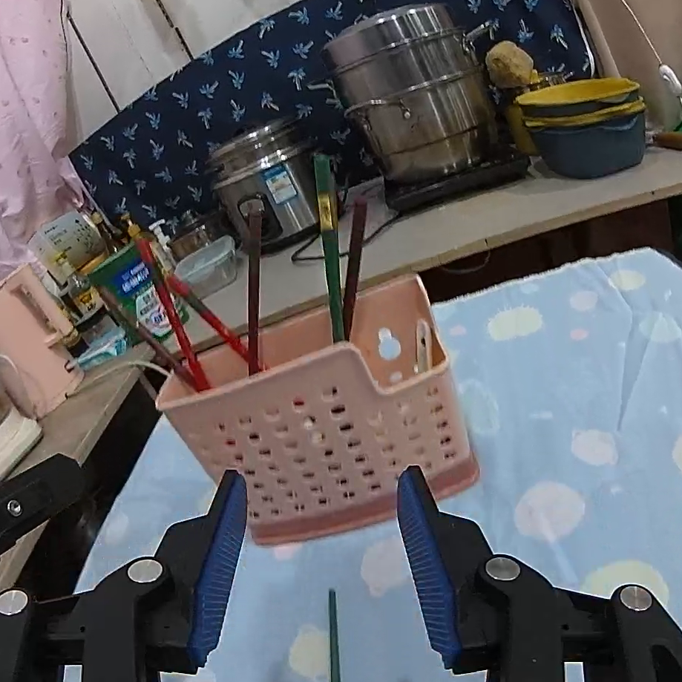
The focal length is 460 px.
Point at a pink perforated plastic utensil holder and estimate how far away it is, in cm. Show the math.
Location: (320, 434)
Endpoints: (204, 467), (451, 376)
Size in the image = √((451 − 204)² + (467 − 376)²) = 263 px
Actual size ≈ 17.6 cm
Depth = focal length × actual size ÷ size in the image = 460 × 17.6 ÷ 263 = 30.8 cm
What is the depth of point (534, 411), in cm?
34.1
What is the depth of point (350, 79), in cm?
70.5
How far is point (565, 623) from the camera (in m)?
0.064
